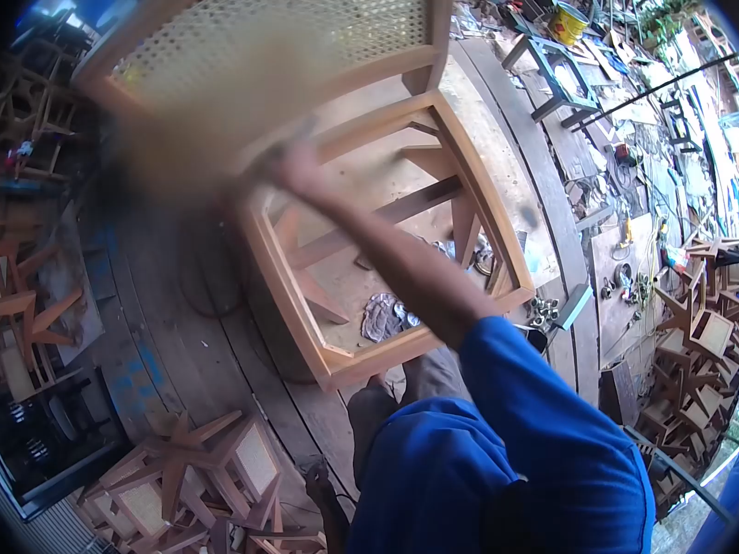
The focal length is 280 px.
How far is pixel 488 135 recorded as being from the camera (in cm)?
92.8

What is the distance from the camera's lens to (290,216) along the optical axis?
29.58 inches

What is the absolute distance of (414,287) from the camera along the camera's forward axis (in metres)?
0.31

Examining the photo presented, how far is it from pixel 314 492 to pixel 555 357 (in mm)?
1533

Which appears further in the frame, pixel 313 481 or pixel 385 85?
pixel 385 85

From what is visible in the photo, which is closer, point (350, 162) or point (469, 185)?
point (469, 185)

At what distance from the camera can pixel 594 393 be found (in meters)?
1.52

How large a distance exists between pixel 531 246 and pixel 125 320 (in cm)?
260.9

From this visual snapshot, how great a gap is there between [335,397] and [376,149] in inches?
48.28

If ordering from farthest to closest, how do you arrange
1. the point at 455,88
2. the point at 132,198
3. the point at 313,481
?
the point at 132,198 → the point at 455,88 → the point at 313,481

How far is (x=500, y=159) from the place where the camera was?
93.6 centimetres

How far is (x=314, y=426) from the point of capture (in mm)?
1466

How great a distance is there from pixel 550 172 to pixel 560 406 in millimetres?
1635

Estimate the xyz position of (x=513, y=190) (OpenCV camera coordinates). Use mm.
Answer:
(548, -332, 943)

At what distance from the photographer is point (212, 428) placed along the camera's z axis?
4.574 ft

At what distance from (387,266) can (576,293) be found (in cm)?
162.0

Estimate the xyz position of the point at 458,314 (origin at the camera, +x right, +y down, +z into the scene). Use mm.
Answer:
(92, 39, 283)

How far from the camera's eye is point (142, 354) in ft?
5.08

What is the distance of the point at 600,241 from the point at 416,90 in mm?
1809

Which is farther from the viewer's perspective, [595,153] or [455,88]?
[595,153]

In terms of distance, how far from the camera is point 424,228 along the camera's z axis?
983mm

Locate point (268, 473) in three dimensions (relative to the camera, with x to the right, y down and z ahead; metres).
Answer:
(-0.619, 1.202, 1.353)

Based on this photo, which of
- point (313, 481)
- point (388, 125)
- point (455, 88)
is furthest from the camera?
point (455, 88)
